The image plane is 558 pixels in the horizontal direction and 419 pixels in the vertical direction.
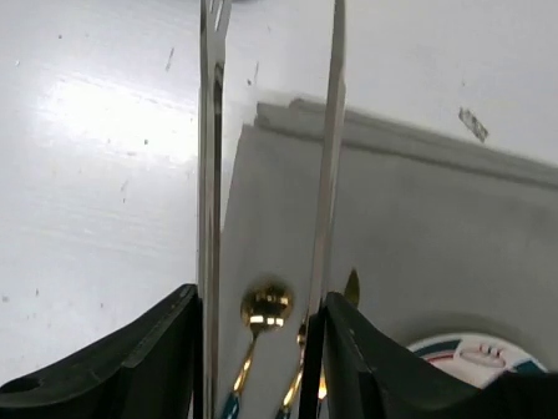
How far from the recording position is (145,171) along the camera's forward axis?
377 millimetres

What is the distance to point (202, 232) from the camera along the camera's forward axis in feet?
1.242

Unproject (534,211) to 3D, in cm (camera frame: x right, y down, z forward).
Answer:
(20.5, 0.2, 39.0)

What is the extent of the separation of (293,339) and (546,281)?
0.216m

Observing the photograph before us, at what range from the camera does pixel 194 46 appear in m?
0.369

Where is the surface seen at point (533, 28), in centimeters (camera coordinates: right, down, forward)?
(19.5, -13.9, 38.2)

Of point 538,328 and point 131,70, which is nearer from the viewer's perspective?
point 131,70

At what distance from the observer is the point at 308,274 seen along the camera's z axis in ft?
1.272

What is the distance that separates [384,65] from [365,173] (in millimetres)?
83

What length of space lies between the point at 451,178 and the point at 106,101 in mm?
269

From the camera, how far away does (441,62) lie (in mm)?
381

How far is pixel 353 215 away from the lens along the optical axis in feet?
1.258

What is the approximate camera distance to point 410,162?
1.247 feet

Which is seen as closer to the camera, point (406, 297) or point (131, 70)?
point (131, 70)

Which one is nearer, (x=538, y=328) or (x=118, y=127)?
(x=118, y=127)

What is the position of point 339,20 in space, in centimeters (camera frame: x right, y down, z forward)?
(4.5, -13.9, 37.0)

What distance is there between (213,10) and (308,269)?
0.206m

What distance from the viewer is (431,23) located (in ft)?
1.237

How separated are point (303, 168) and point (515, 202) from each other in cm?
17.2

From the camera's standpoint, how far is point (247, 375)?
39.4cm

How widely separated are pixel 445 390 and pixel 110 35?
0.362 m
